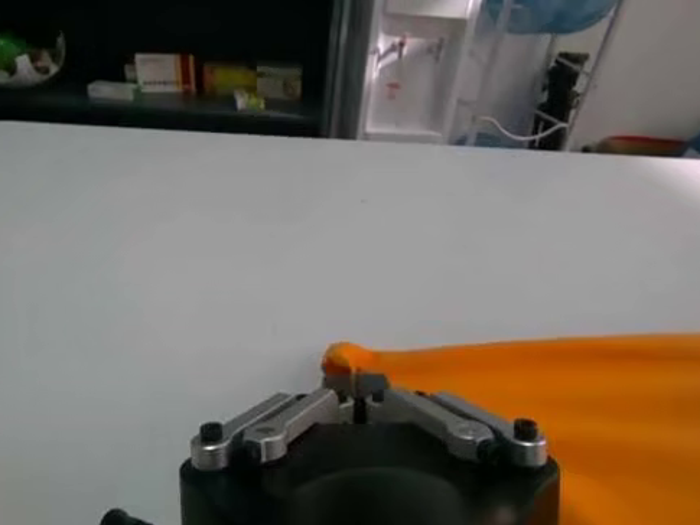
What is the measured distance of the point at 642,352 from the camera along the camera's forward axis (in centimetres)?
26.1

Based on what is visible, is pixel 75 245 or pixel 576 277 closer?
pixel 75 245

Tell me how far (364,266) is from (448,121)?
128.0cm

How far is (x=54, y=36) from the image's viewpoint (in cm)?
144.9

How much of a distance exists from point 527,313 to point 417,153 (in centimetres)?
22.3

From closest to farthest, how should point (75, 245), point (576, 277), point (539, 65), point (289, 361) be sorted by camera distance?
1. point (289, 361)
2. point (75, 245)
3. point (576, 277)
4. point (539, 65)

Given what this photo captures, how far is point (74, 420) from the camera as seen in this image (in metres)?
0.19

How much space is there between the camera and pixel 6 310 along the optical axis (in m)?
0.23

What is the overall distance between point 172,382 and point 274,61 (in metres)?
1.56

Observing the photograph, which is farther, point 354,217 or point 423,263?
point 354,217

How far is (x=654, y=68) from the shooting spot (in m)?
1.88

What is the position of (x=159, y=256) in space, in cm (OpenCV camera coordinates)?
(-11.7, -0.4, 28.6)

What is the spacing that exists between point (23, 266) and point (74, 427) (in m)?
0.12

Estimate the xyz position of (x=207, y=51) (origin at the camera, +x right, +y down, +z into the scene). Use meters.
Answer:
(-0.471, -0.694, 1.540)

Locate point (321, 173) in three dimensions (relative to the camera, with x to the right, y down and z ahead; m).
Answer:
(-0.025, -0.075, 0.401)

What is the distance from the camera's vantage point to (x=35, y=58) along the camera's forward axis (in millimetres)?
1377

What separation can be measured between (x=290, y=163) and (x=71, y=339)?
23.7 cm

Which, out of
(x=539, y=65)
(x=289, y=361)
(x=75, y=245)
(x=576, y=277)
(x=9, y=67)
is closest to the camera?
(x=289, y=361)

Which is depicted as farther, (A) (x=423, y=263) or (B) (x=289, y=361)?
(A) (x=423, y=263)

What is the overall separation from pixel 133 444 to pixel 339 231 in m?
0.19

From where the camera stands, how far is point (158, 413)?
0.20 meters

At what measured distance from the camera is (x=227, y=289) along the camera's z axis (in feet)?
0.88

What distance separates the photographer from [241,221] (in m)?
0.33
